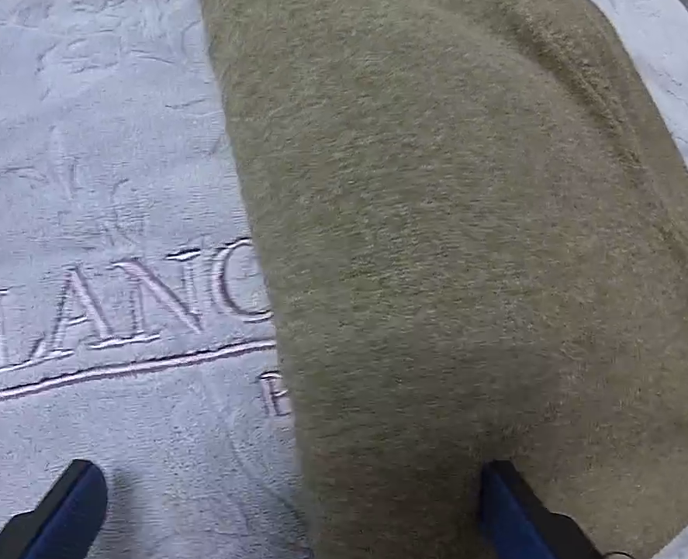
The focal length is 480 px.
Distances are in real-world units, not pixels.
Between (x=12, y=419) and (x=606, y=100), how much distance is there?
25.3 cm

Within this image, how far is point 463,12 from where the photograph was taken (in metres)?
0.178

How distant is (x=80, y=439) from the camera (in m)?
0.109

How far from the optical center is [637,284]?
15.1 centimetres

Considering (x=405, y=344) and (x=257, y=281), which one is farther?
(x=257, y=281)

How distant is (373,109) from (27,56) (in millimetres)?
133

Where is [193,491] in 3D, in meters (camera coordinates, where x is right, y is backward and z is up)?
(-0.039, -0.111, -0.055)

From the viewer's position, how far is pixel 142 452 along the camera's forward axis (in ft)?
0.367

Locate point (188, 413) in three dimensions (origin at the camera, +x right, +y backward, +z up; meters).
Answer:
(-0.042, -0.120, -0.036)

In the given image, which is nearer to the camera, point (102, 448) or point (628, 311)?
point (102, 448)

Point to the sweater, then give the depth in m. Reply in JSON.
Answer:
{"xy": [442, 236], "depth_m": 0.125}

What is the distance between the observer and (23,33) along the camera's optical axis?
0.143 meters

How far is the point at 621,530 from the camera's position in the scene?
12.1cm

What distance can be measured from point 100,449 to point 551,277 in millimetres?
137

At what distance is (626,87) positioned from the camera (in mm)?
194

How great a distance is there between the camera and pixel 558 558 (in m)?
0.068

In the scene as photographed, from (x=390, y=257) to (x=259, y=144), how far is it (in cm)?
5.3
